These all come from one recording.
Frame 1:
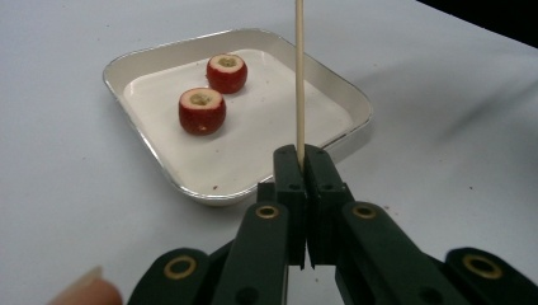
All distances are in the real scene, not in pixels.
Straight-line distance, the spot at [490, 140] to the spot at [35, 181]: 30.8 cm.
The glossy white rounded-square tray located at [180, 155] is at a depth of 16.6 cm.
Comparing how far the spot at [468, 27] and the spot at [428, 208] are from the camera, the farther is the spot at [468, 27].
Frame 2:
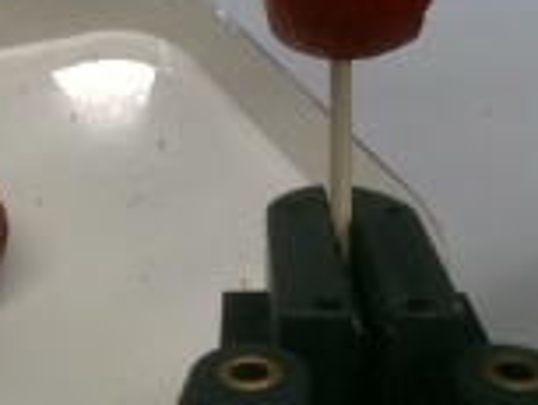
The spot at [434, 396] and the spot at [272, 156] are 15.6 cm apart.
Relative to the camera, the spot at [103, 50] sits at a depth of 23.9 cm.
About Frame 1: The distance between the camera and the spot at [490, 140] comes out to 21.5 cm.
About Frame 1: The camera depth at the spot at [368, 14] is 37.0 cm.
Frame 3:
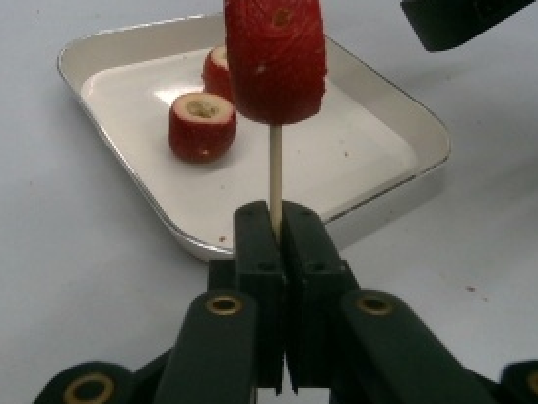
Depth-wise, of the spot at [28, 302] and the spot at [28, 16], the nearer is the spot at [28, 302].
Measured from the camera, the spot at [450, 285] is 17.4 cm away.
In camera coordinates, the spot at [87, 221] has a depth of 15.5 cm.
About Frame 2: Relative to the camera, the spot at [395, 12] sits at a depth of 7.4 cm.
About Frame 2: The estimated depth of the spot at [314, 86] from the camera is 25.8 cm.
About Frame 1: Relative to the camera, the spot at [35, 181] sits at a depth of 14.5 cm.
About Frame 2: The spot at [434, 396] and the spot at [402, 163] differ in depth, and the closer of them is the spot at [434, 396].
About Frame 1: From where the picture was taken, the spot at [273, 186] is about 8.6 cm away.
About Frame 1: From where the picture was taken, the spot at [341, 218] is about 6.8 cm away.
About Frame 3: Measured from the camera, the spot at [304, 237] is 8.4 cm away.
